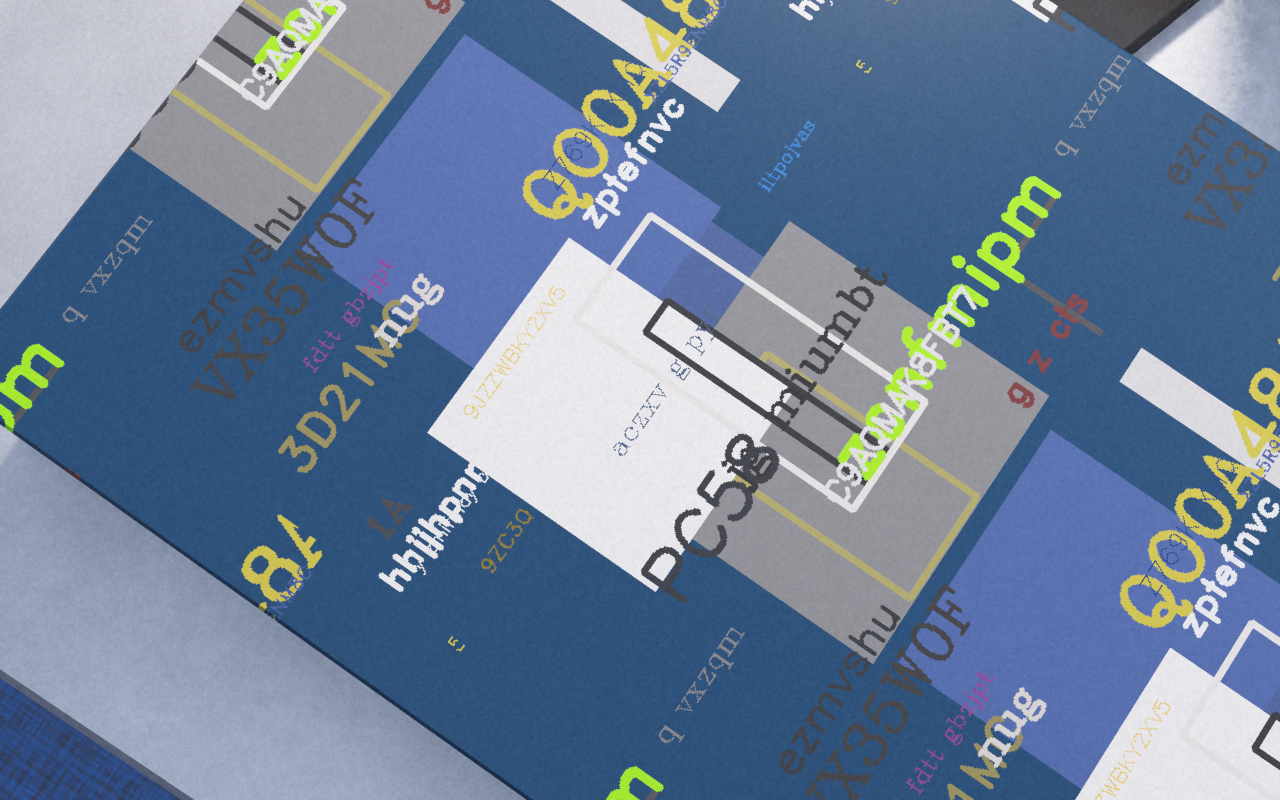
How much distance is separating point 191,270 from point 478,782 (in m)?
0.133

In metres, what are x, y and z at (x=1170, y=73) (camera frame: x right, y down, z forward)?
(0.134, -0.082, 0.414)

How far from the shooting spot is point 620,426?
13.38 inches

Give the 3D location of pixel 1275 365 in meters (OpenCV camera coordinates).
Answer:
(0.134, -0.007, 0.346)

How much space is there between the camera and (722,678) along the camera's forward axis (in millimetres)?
332

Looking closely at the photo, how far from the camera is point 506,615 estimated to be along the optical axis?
1.091ft

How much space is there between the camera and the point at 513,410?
1.114ft

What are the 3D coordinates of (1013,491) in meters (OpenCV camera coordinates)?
(0.077, 0.019, 0.340)

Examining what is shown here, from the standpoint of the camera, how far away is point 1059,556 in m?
0.338

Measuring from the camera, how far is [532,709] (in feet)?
1.081

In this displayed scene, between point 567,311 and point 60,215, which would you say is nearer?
point 567,311

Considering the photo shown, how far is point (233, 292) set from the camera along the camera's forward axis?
34.2cm

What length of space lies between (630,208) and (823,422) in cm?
6.1

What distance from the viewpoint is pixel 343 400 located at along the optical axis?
33.9cm

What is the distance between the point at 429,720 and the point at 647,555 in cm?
5.5

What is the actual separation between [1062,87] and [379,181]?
148 mm

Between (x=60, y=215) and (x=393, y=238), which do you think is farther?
(x=60, y=215)

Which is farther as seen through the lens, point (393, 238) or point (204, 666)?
point (204, 666)

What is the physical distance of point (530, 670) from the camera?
33.1 cm

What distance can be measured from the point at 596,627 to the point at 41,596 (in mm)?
140
